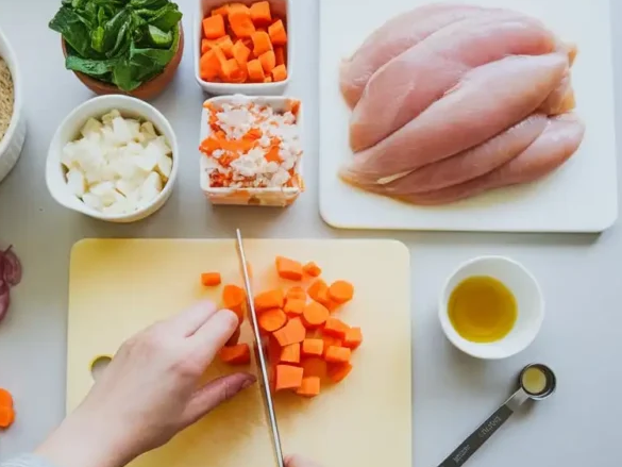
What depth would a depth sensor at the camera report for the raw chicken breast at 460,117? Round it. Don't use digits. Ninety-one centimetres
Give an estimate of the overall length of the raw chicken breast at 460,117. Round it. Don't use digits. Twenty-three centimetres
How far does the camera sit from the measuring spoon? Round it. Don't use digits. Ninety-two centimetres
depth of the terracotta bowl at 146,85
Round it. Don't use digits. Ninety-two centimetres
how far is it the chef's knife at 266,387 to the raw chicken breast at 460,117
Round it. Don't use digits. Thirty centimetres
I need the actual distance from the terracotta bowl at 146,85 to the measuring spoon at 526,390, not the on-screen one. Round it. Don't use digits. Forty-four centimetres
